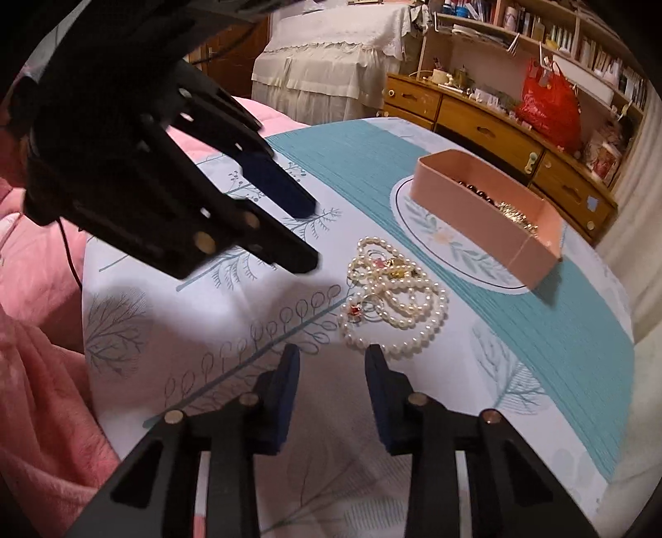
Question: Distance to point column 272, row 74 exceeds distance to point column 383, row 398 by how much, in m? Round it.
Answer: 1.37 metres.

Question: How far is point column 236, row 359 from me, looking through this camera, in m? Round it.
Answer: 0.14 metres.

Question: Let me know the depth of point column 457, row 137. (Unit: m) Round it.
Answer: 0.86 metres.

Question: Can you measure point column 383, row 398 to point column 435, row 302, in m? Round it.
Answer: 0.12 metres.

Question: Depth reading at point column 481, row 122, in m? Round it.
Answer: 0.72 metres.

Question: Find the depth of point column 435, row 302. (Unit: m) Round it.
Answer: 0.18 metres.

